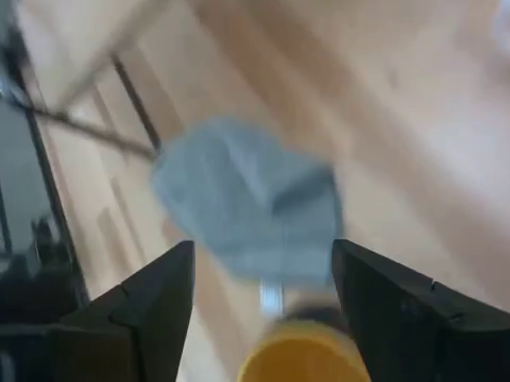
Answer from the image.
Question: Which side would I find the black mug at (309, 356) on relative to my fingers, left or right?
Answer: Right

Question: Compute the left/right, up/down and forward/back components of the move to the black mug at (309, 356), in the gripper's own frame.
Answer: Right: 36 mm, down: 104 mm and forward: 58 mm

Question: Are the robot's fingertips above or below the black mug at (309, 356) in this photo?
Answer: Above

